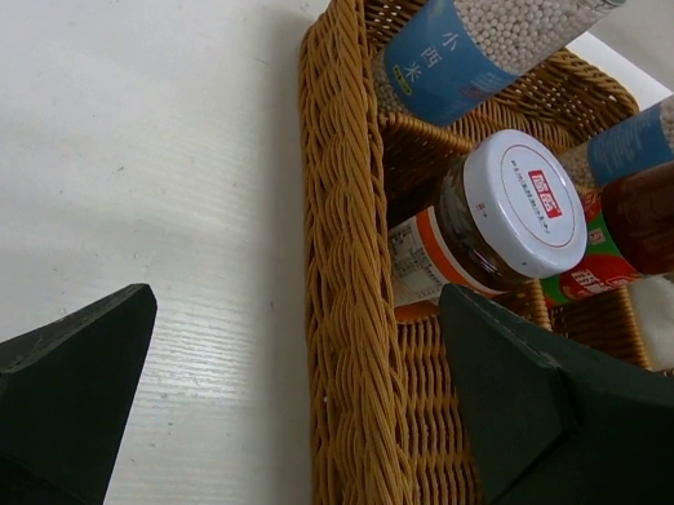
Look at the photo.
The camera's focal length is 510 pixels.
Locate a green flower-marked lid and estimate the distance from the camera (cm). I don't see the green flower-marked lid anywhere in the frame.
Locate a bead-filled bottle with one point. (488, 32)
